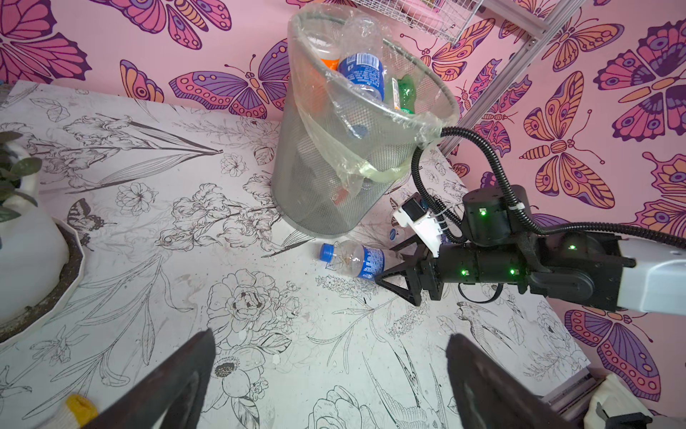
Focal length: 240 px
Prompt: lateral delta fingertips to the bottle at pixel <360, 261>
I need it in millimeters.
Response: 52 mm right

Prompt: gripper pushed 400 mm where it points... still short of the bottle at pixel <360, 261>?
Response: No

